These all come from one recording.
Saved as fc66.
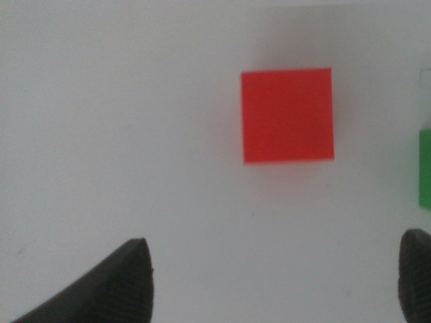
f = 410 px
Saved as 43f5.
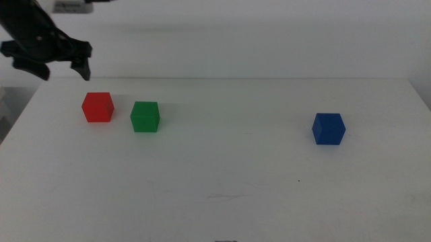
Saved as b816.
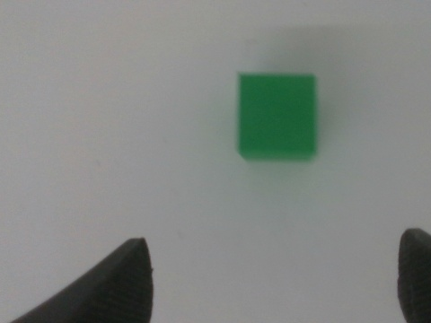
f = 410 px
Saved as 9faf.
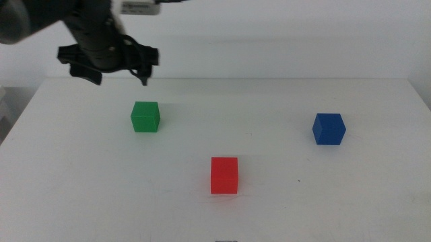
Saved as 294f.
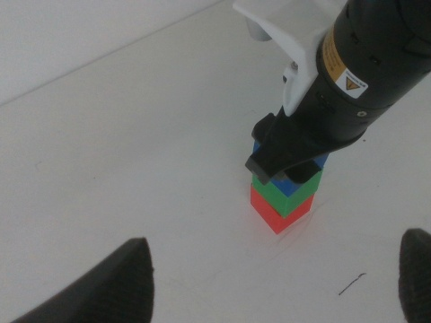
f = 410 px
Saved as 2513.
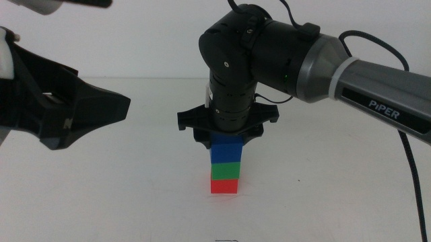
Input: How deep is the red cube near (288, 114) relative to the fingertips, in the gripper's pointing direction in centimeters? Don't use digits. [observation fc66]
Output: eleven centimetres
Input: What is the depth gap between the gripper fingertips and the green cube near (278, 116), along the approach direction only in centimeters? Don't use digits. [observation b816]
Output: fifteen centimetres
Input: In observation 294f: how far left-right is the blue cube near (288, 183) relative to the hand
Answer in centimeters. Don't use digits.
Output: two centimetres to the right
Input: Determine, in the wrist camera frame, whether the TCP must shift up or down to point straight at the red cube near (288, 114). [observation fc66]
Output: up
